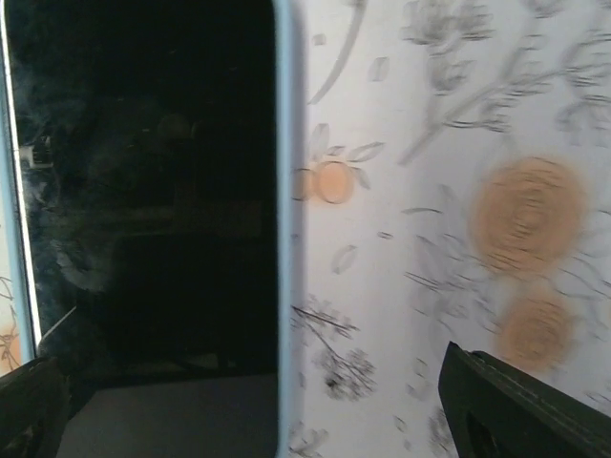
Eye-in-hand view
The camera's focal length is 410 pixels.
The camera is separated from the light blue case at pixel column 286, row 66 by 11.8 cm.
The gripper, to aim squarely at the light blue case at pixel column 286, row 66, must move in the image up.
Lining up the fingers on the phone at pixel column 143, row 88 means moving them 3.4 cm left and 5.9 cm up.
